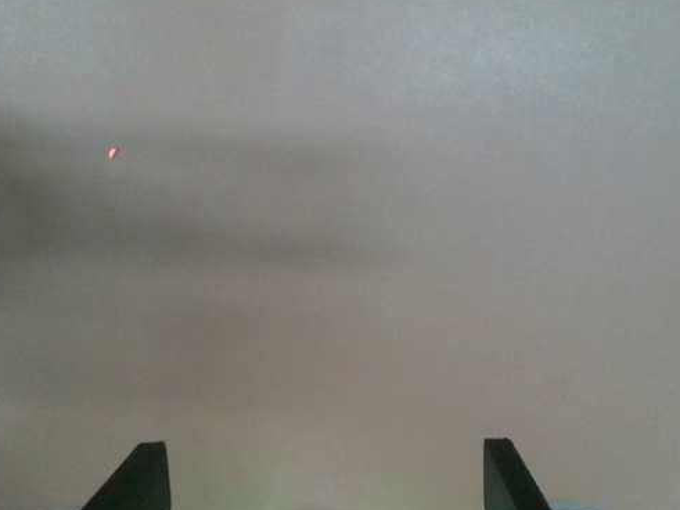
which is deeper the point at (61,388) or the point at (248,103)
(A) the point at (61,388)
(B) the point at (248,103)
=> A
The point at (466,435) — depth?
(A) 0.33 meters
(B) 0.67 meters
(C) 0.47 meters
=> B
Is it the point at (626,341) or the point at (219,455) that's farther from the camera?
(A) the point at (626,341)
(B) the point at (219,455)
=> B
What depth would a depth sensor at the camera report for the point at (301,410)?
(A) 0.67 meters
(B) 0.31 meters
=> A
How far away from the viewer does the point at (331,200) sit?
(A) 4.36 meters
(B) 1.15 meters
(C) 2.24 meters
(D) 0.59 meters
=> D
